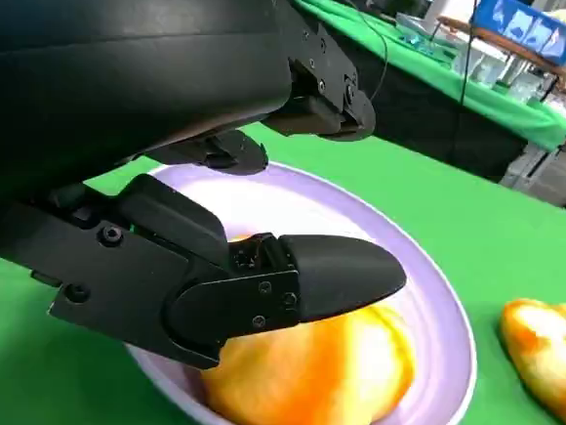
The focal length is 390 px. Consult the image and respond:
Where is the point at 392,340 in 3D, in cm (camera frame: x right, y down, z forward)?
(4.2, 4.9, 14.7)

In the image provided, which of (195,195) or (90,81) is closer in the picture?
(90,81)

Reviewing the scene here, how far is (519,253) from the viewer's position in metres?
0.361

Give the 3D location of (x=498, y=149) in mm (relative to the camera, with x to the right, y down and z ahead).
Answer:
(481, -140, 834)

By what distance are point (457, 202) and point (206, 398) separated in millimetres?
360

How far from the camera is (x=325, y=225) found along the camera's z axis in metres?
0.270

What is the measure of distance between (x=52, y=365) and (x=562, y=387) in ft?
0.798

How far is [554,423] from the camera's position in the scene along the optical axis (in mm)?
202

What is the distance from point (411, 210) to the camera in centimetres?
35.3

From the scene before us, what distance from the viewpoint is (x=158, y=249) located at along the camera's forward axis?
0.090 metres

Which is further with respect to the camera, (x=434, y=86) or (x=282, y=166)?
(x=434, y=86)

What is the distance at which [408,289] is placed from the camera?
0.239m

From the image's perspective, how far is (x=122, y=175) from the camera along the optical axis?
0.810 ft

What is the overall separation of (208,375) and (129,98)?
0.345ft

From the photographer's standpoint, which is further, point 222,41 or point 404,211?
point 404,211

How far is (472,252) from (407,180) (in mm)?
113

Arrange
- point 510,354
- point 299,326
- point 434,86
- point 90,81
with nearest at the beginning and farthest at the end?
point 90,81
point 299,326
point 510,354
point 434,86

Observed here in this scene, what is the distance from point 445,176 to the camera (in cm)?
46.9

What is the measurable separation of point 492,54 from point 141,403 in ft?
2.987

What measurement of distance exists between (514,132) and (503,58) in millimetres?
163

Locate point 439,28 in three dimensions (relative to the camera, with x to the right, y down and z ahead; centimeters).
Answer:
(46.8, -55.1, 111.6)

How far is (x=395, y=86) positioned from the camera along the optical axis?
2.524 feet

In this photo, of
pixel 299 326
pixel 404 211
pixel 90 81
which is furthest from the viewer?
pixel 404 211
